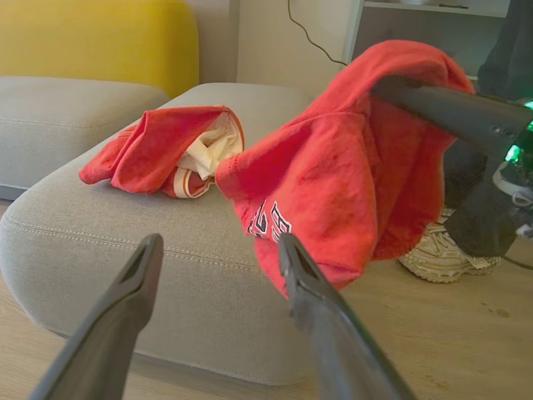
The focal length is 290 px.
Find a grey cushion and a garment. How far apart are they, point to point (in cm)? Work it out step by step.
Grey cushion: at (74, 227), depth ≈ 42.5 cm
Garment: at (164, 154), depth ≈ 39.9 cm
Gap in the image plane ≈ 17.2 cm
Depth gap = 42.5 − 39.9 = 2.6 cm
Total distance = √(gap in the image plane² + depth gap²) = √(17.2² + 2.6²) = 17.4 cm
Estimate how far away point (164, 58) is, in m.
1.16
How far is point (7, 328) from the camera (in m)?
0.65
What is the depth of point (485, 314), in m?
0.71
